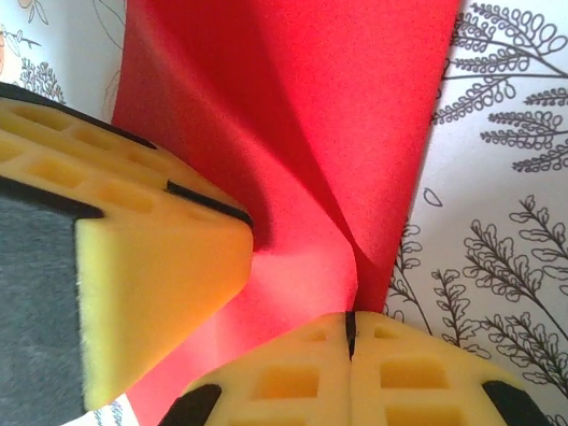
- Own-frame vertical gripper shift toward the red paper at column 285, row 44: up
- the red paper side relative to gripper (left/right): left
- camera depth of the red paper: 0.09 m
